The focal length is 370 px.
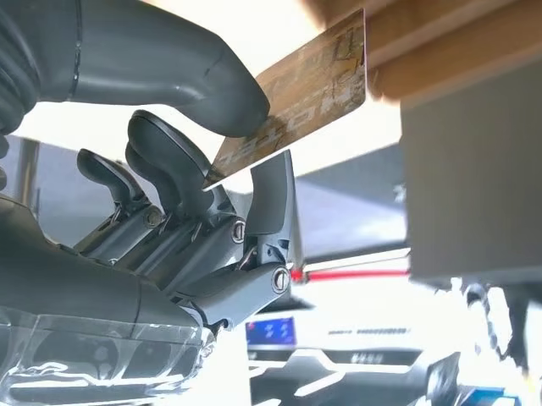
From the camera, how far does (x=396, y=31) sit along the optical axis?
0.18 m

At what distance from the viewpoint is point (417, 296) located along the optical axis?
122.04 inches

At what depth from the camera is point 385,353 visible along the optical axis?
3147 mm

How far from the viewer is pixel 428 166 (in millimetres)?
282

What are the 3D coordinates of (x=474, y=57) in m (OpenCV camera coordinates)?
(0.099, -0.071, 0.181)

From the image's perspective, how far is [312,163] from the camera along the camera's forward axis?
641 mm

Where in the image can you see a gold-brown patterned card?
(297, 92)

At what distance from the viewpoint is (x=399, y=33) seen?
178 mm

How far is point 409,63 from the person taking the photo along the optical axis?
19.7 cm

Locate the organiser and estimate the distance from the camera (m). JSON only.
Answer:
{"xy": [475, 43], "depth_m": 0.182}

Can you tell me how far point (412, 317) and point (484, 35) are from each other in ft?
10.78

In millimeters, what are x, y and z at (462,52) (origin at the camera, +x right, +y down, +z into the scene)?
(95, -75, 185)

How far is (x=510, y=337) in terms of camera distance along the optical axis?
124.6cm
